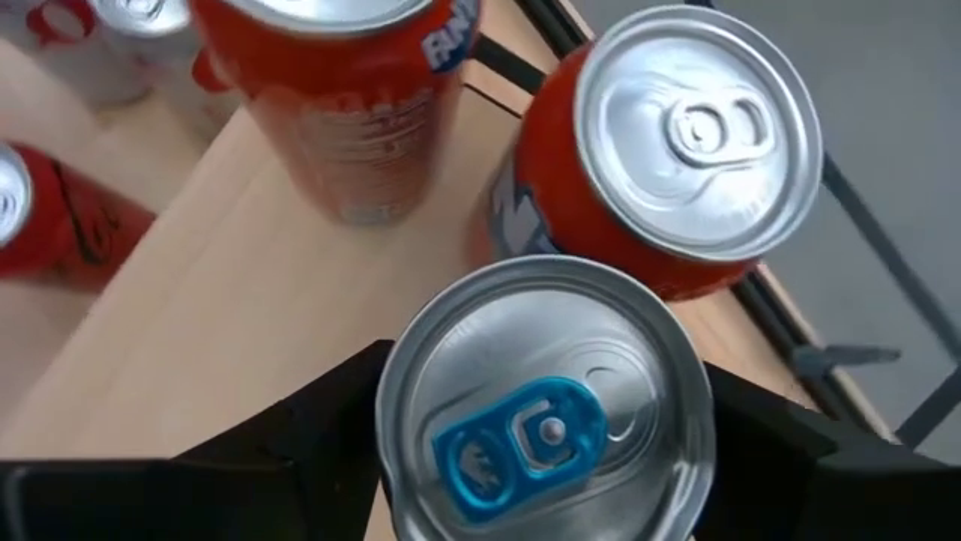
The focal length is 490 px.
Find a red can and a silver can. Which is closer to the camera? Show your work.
Red can: at (75, 227), depth ~ 23.0 cm
Silver can: at (545, 414), depth ~ 7.7 cm
Comparison: 7.7 < 23.0
Closer to the camera: silver can
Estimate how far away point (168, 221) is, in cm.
19.3
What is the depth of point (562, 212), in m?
0.100
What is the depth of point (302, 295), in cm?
19.7
